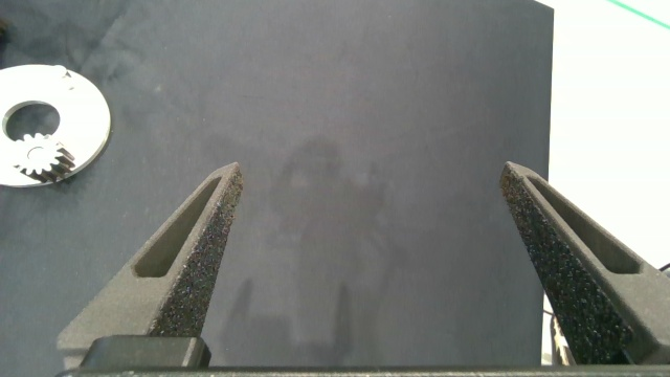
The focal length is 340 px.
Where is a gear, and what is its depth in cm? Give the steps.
Pixel: (45, 163)
Edges: (43, 181), (45, 135)
Size in the image = sqrt((45 - 43)^2 + (181 - 135)^2) = 46 px
Physical size ≈ 4.6 cm
Distance from the camera = focal length * physical size / size in the image = 340 * 4.6 / 46 = 34.0 cm
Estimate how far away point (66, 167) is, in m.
0.337
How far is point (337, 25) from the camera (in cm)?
48.2
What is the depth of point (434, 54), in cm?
50.6
